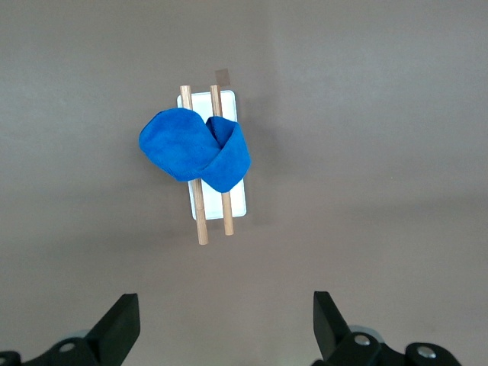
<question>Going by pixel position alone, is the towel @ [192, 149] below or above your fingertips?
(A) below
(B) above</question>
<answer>B</answer>
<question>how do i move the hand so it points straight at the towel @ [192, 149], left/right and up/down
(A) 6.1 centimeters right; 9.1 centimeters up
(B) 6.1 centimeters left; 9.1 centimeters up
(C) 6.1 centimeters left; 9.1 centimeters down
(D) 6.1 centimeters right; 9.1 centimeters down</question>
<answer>B</answer>
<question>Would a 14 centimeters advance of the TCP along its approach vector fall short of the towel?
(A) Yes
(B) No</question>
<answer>A</answer>
